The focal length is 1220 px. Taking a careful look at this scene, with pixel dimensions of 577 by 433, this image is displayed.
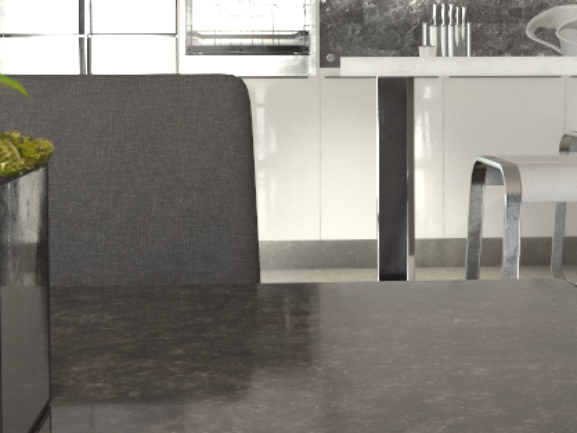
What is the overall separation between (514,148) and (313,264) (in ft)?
3.78

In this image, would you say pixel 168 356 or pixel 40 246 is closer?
pixel 40 246

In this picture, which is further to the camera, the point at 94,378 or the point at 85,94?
the point at 85,94

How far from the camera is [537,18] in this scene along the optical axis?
9.93ft

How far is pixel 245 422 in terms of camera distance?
0.72 m

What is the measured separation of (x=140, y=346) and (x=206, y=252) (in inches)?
20.1

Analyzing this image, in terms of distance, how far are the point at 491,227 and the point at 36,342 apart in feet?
17.9

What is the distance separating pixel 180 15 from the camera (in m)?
5.88

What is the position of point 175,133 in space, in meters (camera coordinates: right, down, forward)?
(-0.13, -0.10, 1.44)

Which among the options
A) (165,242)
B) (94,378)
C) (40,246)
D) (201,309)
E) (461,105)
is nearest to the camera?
(40,246)

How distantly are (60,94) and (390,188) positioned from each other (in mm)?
1222

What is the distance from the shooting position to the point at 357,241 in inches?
239

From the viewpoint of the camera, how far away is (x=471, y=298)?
110 centimetres

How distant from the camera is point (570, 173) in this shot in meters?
2.17

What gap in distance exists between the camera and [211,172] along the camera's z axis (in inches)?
56.7

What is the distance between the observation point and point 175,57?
5908mm

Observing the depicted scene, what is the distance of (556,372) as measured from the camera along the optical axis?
83 centimetres

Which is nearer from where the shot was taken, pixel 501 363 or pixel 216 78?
pixel 501 363

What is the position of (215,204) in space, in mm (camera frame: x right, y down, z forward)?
(-86, -15, 1435)

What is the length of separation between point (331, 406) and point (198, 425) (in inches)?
3.4

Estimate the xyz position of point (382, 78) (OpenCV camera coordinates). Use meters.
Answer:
(0.20, -0.29, 2.54)

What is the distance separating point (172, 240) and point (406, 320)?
485mm

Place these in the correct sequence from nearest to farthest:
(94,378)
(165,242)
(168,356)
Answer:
(94,378) → (168,356) → (165,242)
